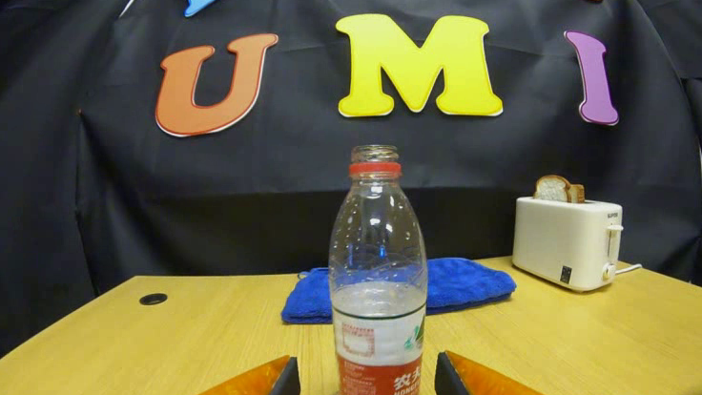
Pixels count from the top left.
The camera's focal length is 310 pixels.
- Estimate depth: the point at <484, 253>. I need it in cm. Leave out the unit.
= 57.7
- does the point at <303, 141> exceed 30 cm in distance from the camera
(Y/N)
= Y
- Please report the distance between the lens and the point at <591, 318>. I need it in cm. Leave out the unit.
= 26.9
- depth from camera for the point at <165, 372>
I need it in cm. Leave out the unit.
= 21.3
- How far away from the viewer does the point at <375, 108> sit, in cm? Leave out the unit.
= 55.1
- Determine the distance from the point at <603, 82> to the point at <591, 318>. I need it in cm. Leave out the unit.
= 61.6
